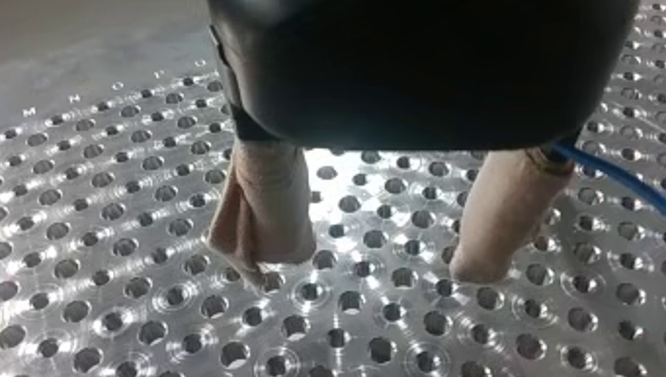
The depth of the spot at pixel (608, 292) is 18.8 centimeters.
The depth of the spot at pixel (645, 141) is 23.8 centimeters.
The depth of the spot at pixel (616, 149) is 23.5 centimeters.
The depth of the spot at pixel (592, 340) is 17.5 centimeters.
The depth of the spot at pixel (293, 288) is 19.7 centimeters.
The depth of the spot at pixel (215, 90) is 28.6 centimeters.
